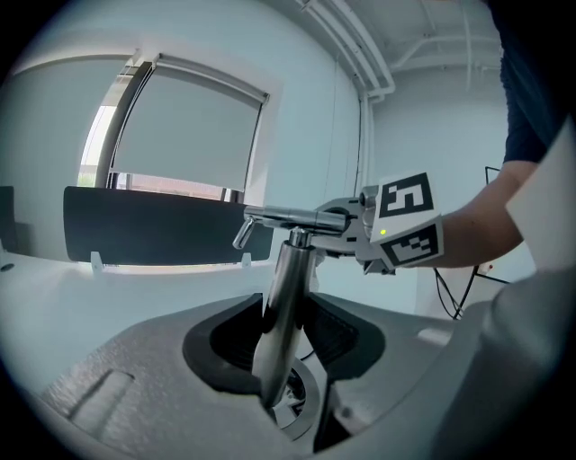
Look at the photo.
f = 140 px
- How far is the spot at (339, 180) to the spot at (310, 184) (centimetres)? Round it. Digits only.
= 41
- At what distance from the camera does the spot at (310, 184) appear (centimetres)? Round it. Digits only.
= 84
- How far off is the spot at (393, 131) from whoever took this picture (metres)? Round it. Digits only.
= 1.18
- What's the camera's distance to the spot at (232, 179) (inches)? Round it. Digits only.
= 28
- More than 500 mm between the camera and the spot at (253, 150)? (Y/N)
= Y
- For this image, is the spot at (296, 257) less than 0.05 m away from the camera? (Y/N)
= N
